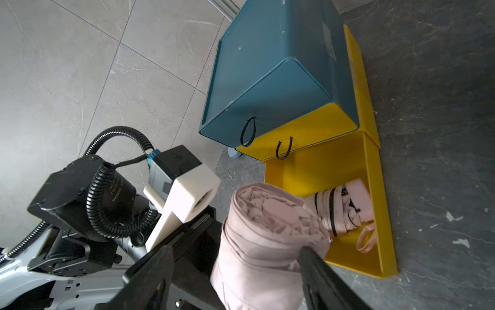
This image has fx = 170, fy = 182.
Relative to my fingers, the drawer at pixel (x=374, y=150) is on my right.
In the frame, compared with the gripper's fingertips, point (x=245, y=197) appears higher.
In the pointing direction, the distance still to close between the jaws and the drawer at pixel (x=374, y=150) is 16.7 cm.
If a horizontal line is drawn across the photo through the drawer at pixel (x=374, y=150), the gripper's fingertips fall below it.
